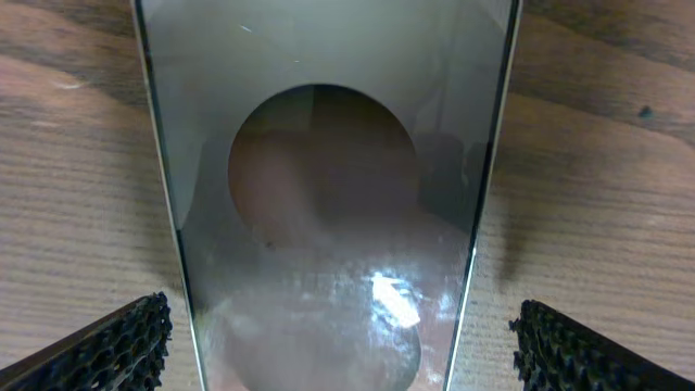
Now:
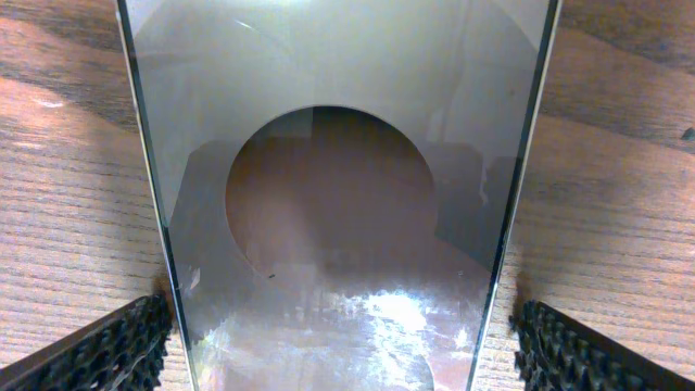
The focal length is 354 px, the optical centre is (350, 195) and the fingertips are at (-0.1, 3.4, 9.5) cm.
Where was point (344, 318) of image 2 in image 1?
[337, 283]
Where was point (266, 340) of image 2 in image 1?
[266, 305]
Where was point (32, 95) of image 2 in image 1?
[49, 77]
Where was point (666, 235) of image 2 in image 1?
[628, 205]
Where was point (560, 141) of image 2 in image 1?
[531, 118]
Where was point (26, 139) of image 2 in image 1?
[43, 118]
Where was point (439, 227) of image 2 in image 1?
[422, 196]
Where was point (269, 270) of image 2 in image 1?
[268, 239]
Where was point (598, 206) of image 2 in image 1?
[567, 179]
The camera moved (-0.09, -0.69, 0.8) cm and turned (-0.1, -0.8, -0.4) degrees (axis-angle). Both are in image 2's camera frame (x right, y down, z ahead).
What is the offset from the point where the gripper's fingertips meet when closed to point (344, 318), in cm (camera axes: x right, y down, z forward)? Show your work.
Same point in image 1: (337, 283)
Lens distortion: small
Without the rotation = (337, 283) rotated by (0.1, 0.8, 0.4) degrees = (341, 282)
Shift in y = 282 - 318 = -36 px
Pixels from centre = 282 - 195 = 87 px
Depth = (focal length * move down - pixels from centre * move ahead) / shift = (354 * (-0.69) - 87 * 0.8) / (-36) = (-244.26 - 69.6) / (-36) = -313.86 / (-36) = 8.7 cm
Right of the camera = (x - centre x) * depth / focal length = (344 - 350) * 8.7 / 354 = -0.1 cm
Down from the camera = (y - centre y) * depth / focal length = (318 - 195) * 8.7 / 354 = 3.0 cm
From the fingertips = (right, down, depth) - fingertips = (-0.1, 3.0, 8.7) - (-0.1, 3.4, 9.5) = (0.0, -0.4, -0.8) cm
Between the fingers? yes
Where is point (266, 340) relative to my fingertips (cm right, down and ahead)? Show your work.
Same point in image 1: (266, 305)
Lens distortion: small
Without the rotation = (266, 305) rotated by (0.1, 0.8, 0.4) degrees = (270, 303)
Shift in y = 303 - 340 = -37 px
Pixels from centre = 303 - 195 = 108 px
Depth = (focal length * move down - pixels from centre * move ahead) / shift = (354 * (-0.69) - 108 * 0.8) / (-37) = (-244.26 - 86.4) / (-37) = -330.66 / (-37) = 8.9 cm
Right of the camera = (x - centre x) * depth / focal length = (266 - 350) * 8.9 / 354 = -2.1 cm
Down from the camera = (y - centre y) * depth / focal length = (340 - 195) * 8.9 / 354 = 3.6 cm
From the fingertips = (right, down, depth) - fingertips = (-2.1, 3.6, 8.9) - (-0.1, 3.4, 9.5) = (-2.0, 0.2, -0.6) cm
Between the fingers? maybe
